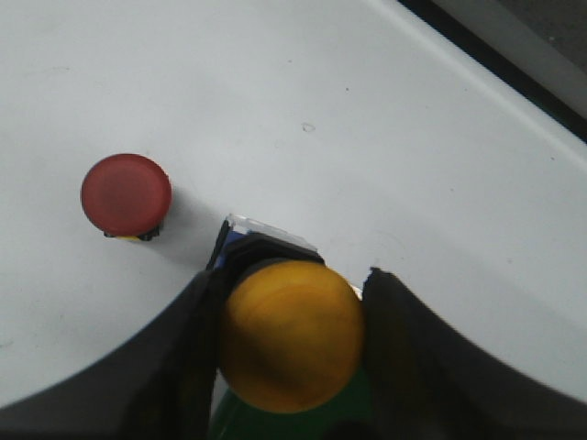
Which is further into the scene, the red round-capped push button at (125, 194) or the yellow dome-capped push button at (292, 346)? I'd go with the red round-capped push button.
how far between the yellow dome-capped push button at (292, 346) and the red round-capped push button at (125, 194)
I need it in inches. About 4.9 inches apart.
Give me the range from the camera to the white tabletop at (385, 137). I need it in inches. About 12.6 inches from the camera.
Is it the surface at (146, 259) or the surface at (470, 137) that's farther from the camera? Looks like the surface at (470, 137).
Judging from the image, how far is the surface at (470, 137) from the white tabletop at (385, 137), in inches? Straight line: 2.7 inches.
